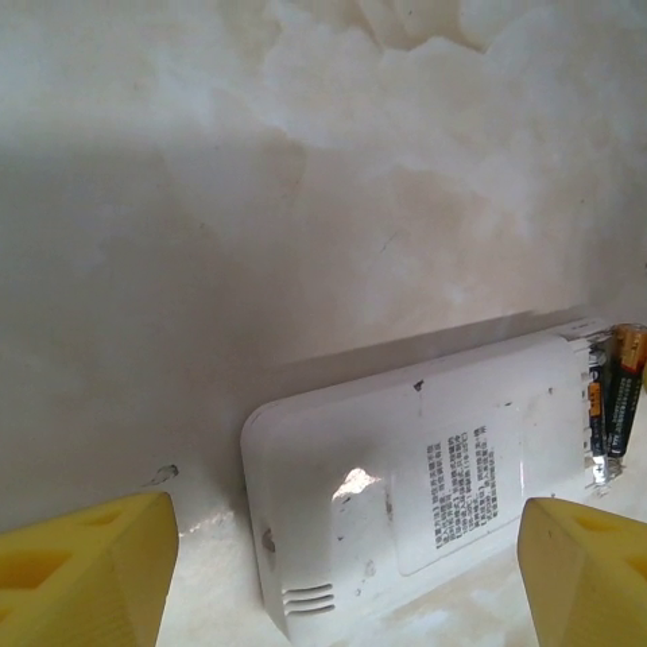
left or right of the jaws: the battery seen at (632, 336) right
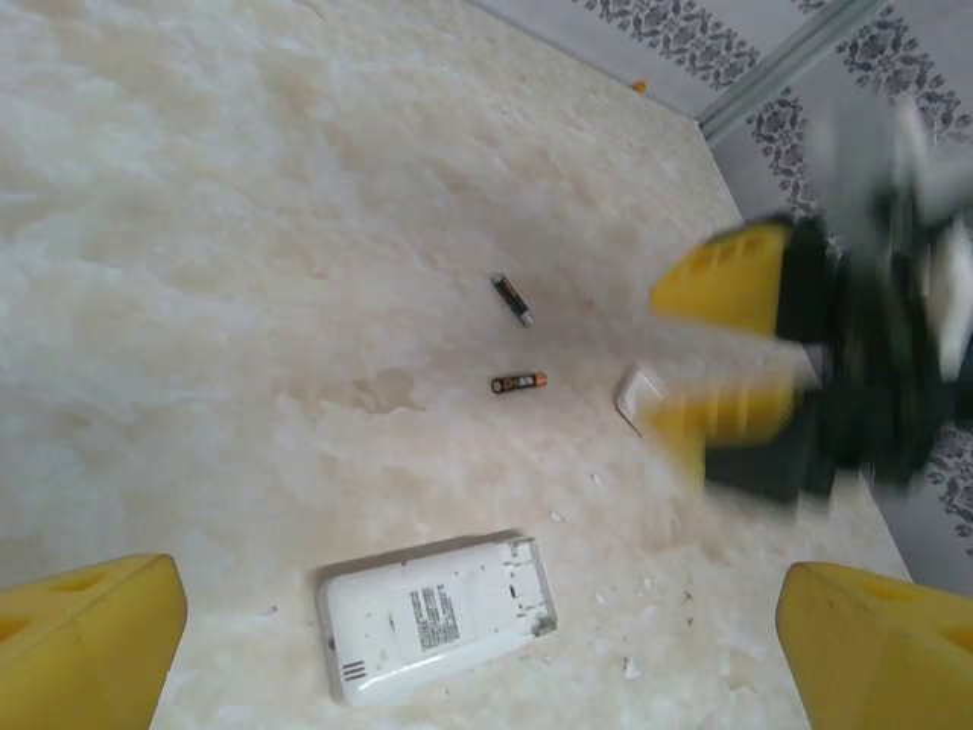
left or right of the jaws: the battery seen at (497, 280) right
